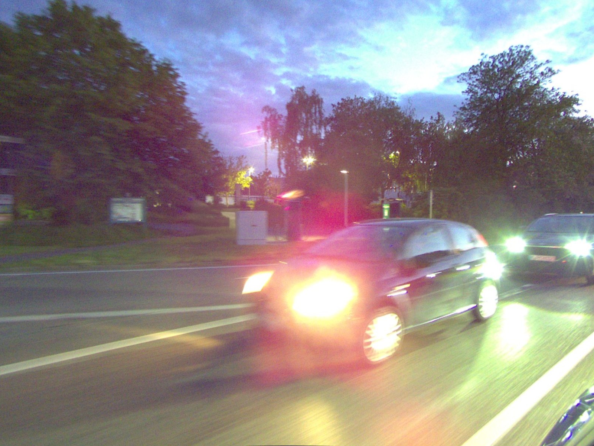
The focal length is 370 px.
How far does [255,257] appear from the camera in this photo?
12895 millimetres

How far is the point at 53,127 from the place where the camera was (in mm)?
18362

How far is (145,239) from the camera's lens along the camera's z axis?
69.6 ft

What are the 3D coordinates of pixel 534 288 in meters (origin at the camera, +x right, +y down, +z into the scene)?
(4.87, 1.30, 7.68)

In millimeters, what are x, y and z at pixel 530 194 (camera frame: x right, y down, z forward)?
(21104, -2517, 33687)

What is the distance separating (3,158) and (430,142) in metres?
53.2

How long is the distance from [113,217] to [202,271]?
1372cm

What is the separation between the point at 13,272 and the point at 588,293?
13.6 meters

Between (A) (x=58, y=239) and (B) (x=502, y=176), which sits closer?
(A) (x=58, y=239)

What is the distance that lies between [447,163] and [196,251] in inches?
2012

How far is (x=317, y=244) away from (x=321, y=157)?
3920cm

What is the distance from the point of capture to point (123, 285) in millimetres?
7971

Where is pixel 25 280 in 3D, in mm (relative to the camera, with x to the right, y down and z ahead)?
(-6397, 1298, 8568)

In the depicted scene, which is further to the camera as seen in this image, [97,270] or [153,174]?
[153,174]

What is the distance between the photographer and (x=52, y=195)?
21.9m

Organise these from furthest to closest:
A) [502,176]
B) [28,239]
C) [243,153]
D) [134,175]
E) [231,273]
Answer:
[243,153] > [502,176] > [134,175] > [28,239] > [231,273]

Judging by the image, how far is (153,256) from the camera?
12499mm

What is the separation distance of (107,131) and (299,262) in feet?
60.9

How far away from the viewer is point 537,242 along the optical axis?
867cm

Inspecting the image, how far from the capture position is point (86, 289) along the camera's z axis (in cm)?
762

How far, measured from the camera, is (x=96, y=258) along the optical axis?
467 inches

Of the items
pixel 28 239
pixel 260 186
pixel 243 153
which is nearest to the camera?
pixel 28 239

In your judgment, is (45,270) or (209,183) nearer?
(45,270)
